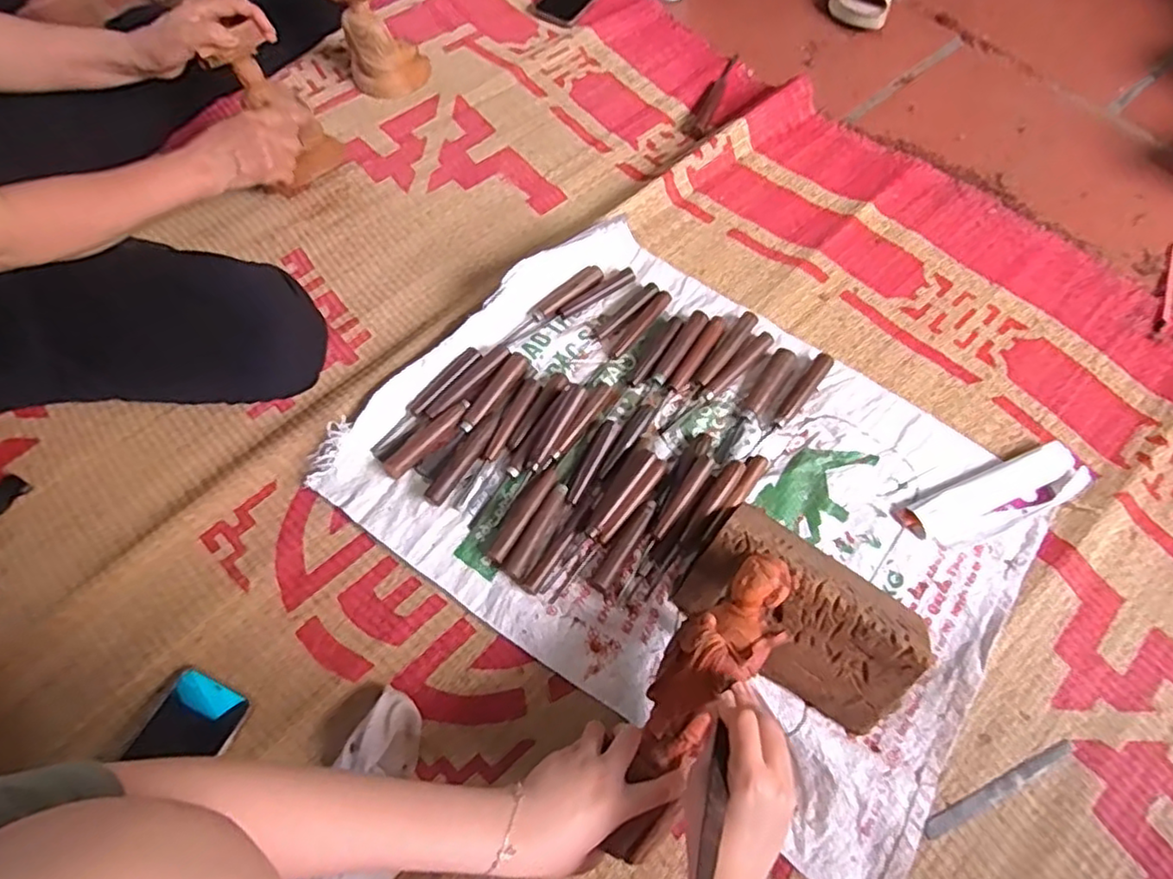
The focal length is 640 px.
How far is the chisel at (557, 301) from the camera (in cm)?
77.1
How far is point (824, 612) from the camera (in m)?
0.56
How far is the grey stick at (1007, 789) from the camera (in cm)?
56.6
